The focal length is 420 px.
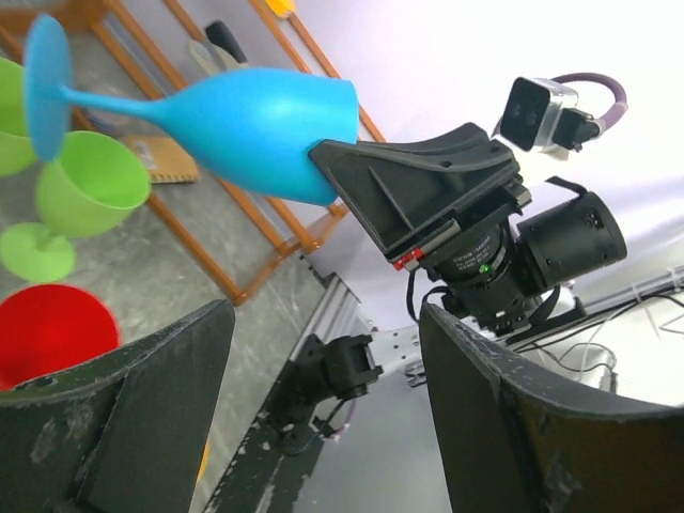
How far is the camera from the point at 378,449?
0.753 meters

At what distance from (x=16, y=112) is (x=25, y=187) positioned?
131mm

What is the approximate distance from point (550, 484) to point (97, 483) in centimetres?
7.5

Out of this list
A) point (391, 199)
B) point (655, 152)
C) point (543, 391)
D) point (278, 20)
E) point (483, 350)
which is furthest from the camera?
point (655, 152)

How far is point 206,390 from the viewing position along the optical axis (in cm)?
12.5

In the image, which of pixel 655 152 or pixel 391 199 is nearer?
pixel 391 199

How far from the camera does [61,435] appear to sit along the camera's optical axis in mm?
62

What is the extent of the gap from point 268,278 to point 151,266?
219 millimetres

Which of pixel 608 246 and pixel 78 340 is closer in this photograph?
pixel 608 246

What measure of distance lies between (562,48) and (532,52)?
43mm

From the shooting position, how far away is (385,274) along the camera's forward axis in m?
0.878

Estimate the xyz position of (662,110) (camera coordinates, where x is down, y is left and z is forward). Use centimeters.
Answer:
(-22.8, -49.2, 63.4)

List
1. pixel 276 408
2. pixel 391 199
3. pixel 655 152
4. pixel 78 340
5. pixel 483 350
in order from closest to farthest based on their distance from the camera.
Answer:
pixel 483 350
pixel 391 199
pixel 78 340
pixel 276 408
pixel 655 152

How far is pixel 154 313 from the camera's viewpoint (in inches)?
21.12

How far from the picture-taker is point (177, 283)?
0.588 metres

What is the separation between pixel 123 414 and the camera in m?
0.080

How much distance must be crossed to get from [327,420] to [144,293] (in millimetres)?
341

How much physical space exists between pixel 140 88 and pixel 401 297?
2.058 feet

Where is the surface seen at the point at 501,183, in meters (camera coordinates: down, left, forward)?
(-0.047, -0.099, 0.257)

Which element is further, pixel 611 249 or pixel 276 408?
pixel 276 408

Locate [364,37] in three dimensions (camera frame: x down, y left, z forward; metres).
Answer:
(-0.357, -0.039, 0.671)

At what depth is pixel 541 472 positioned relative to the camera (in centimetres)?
6.5

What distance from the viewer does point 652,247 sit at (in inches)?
28.72
